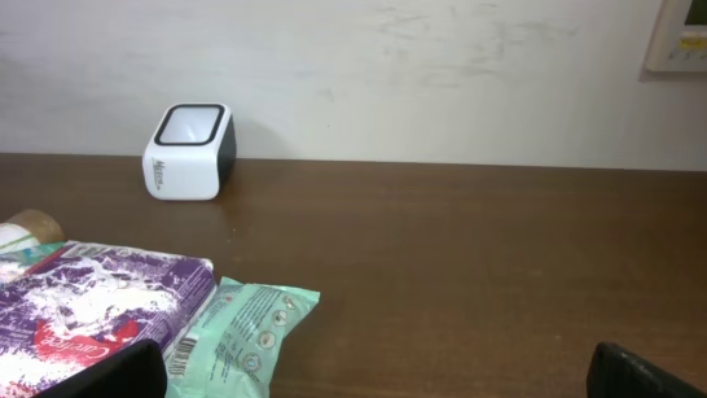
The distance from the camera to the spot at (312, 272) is 40.2 cm.
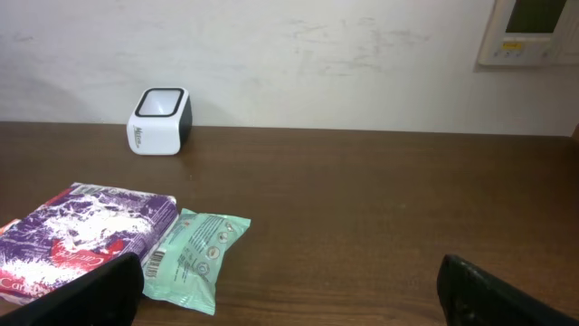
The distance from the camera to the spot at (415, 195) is 42.5 cm.
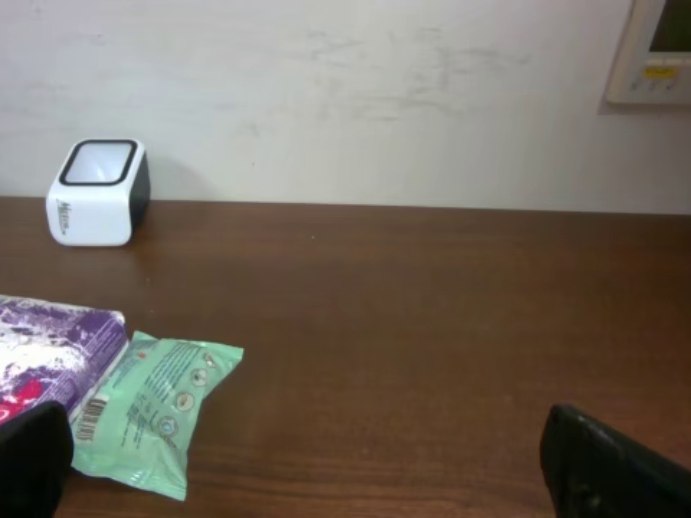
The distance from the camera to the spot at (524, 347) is 39.6 cm.
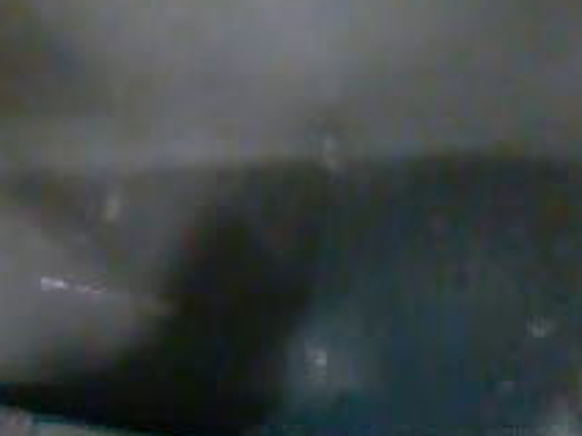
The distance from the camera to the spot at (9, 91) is 7.3 cm.
